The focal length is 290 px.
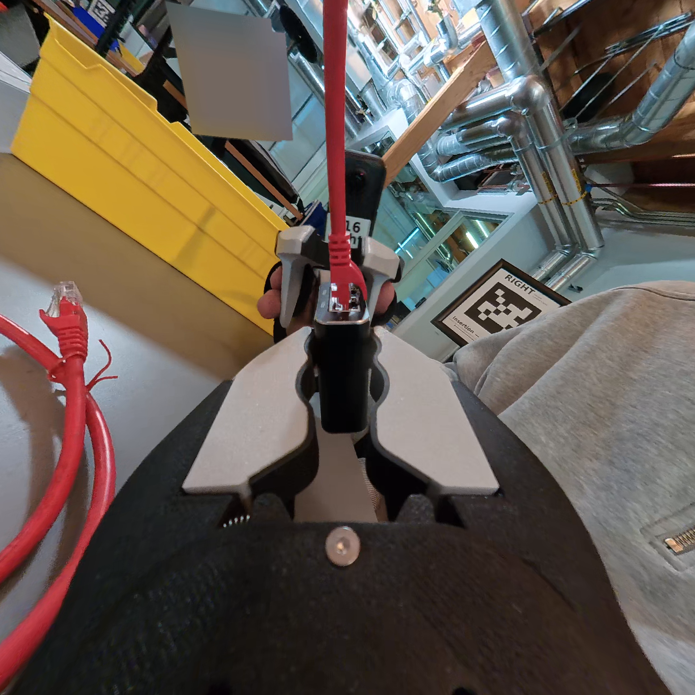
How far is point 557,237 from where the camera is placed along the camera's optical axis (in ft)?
9.260

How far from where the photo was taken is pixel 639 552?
7.40 inches

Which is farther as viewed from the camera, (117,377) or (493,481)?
(117,377)

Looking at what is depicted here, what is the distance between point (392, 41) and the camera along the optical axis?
11.051 ft

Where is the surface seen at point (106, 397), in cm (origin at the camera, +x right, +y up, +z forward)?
(-11.6, -2.4, 14.1)

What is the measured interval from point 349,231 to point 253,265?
0.110m

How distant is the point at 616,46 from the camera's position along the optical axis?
2.195 meters

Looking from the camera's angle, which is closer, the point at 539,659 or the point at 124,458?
the point at 539,659

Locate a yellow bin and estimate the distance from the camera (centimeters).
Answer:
(131,169), 25.0 centimeters

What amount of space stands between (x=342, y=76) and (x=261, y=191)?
1.705 meters

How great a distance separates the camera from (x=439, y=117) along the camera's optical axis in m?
2.515

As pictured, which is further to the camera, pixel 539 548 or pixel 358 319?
pixel 358 319

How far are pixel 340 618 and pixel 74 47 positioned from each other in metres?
0.396

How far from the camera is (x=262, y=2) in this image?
4477mm

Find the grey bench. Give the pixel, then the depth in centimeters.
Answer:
[150, 395], 16.1 centimeters

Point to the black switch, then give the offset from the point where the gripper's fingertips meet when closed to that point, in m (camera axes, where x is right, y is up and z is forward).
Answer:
(341, 379), offset (-0.001, -0.022, -0.027)

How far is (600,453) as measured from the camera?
0.761 ft

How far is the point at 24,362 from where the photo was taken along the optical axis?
0.125 metres

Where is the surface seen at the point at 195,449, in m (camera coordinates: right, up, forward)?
(-0.037, -0.025, 0.071)

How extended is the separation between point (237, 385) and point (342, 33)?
10.0 centimetres
